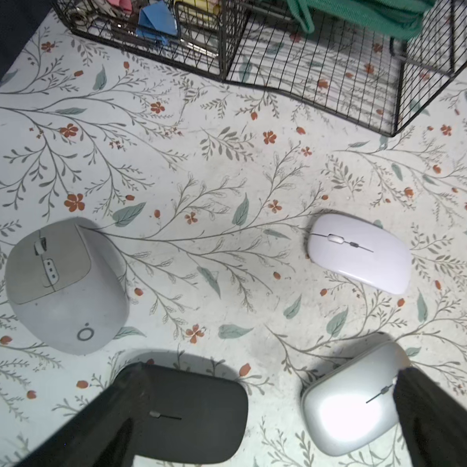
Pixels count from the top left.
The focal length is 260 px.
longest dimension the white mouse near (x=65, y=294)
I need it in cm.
10.7 centimeters
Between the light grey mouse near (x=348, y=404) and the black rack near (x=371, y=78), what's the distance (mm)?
355 millimeters
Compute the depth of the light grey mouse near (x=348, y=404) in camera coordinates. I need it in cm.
21.7 centimeters
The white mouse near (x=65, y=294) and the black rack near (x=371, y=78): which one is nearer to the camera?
The white mouse
